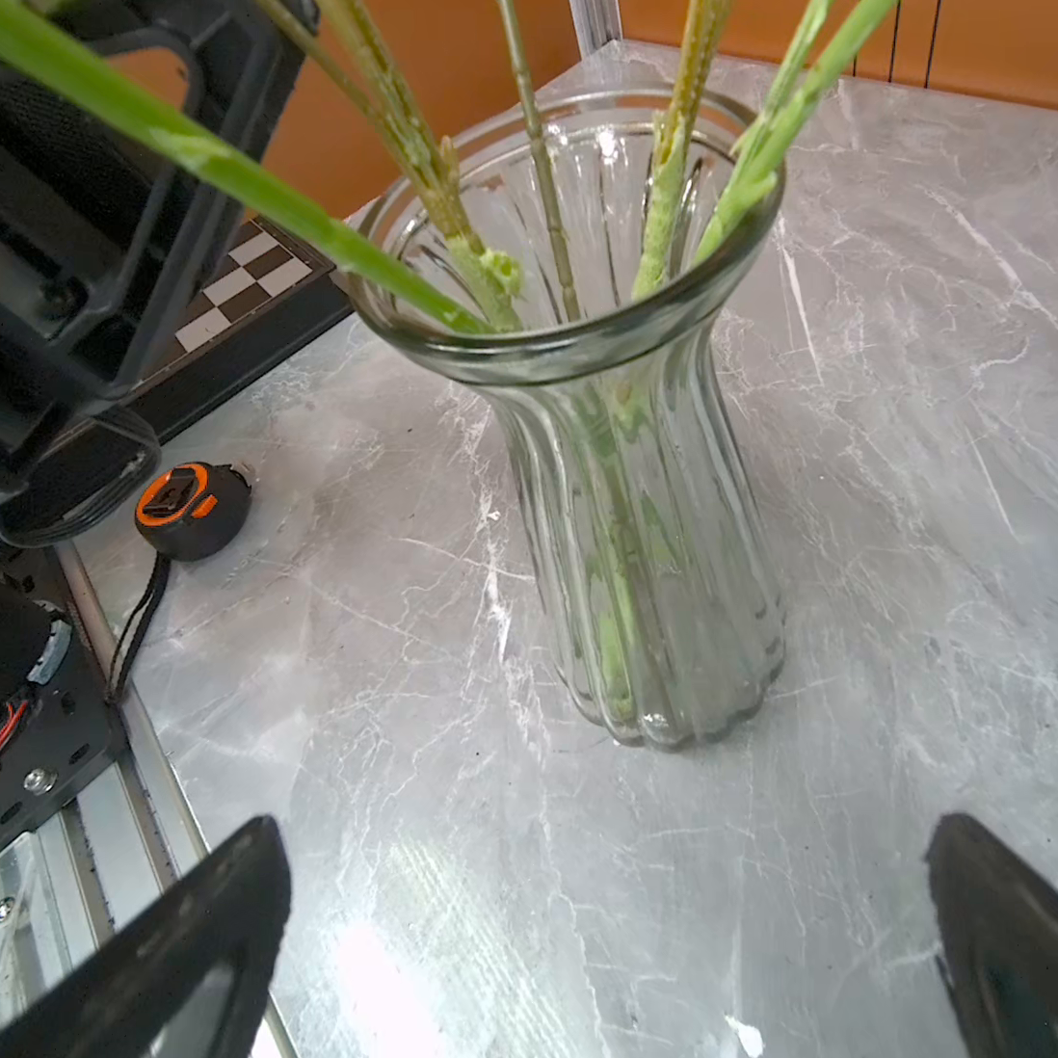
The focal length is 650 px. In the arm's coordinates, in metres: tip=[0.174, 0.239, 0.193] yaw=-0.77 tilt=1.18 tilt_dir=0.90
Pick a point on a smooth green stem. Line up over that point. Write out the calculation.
Smooth green stem: pixel (754, 175)
Where the gripper would land: (711, 971)
Gap right in the image ≈ 0.038 m
Gap up in the image ≈ 0.094 m
Image right, in the arm's axes = (cos(yaw), sin(yaw)) = (cos(-0.77), sin(-0.77)) = (0.718, -0.696)
Image up, in the arm's axes = (-sin(yaw), cos(yaw)) = (0.696, 0.718)
Move = gap right × image right + gap up × image up = 0.038 × (0.718, -0.696) + 0.094 × (0.696, 0.718) = (0.093, 0.041) m
Target = tip + move = (0.174, 0.239) + (0.093, 0.041) = (0.267, 0.280) m
Length of the move = √(0.093² + 0.041²) = 0.102 m
Lined up before the move (within 0.02 m)? 0.102 ≥ 0.02, so no
